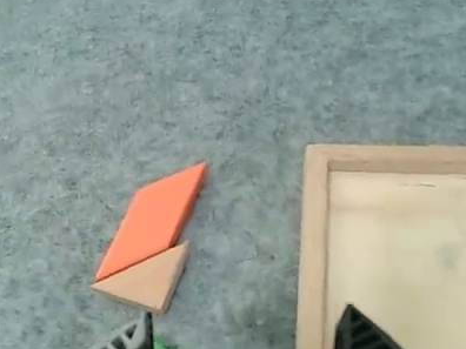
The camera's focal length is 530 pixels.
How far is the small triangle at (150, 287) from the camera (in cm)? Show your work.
Physical size ≈ 2.4 cm
Opposite edges: (139, 263), (162, 313)
Size in the image = sqrt((162 - 139)^2 + (313 - 263)^2) = 55 px
Depth = focal length * physical size / size in the image = 530 * 2.4 / 55 = 23.1 cm
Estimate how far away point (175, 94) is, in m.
0.272
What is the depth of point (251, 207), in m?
0.233
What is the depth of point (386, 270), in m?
0.213
